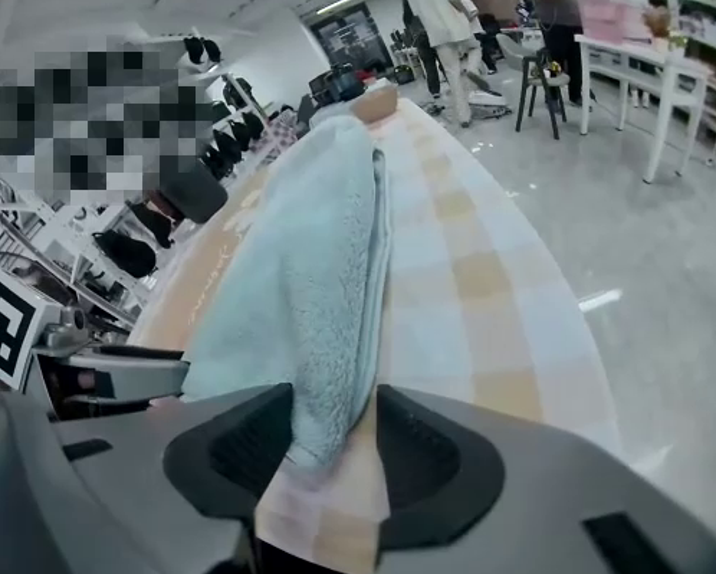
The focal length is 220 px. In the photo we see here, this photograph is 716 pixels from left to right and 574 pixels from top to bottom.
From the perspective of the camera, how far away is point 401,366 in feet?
0.383

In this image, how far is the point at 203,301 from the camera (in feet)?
0.843

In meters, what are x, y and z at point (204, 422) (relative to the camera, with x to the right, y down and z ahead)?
(-0.052, 0.048, 0.058)

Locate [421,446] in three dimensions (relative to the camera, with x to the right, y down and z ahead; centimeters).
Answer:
(2.6, 6.1, 7.3)

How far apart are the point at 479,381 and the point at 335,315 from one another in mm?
84

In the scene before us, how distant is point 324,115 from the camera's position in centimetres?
137.6

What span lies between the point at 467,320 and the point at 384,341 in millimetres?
49

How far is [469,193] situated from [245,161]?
70.37 inches

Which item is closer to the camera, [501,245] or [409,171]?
[501,245]

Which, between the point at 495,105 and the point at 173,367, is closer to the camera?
the point at 173,367

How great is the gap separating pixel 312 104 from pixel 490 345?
3138 millimetres

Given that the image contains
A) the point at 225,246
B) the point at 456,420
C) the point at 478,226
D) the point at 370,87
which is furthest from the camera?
the point at 370,87

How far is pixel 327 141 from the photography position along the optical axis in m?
0.209

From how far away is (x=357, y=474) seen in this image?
9.3 centimetres

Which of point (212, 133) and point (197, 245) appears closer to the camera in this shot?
point (197, 245)

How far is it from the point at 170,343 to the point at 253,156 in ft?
5.976

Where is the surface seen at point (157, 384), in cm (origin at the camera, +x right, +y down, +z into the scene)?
(-15.0, 7.7, 11.8)

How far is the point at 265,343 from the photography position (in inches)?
5.40

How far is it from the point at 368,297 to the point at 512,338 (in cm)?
8.5

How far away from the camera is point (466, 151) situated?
201 mm

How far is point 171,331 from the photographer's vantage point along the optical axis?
0.253m

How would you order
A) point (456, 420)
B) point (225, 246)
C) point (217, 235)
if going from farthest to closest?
point (217, 235) > point (225, 246) > point (456, 420)

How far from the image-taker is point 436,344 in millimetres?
116
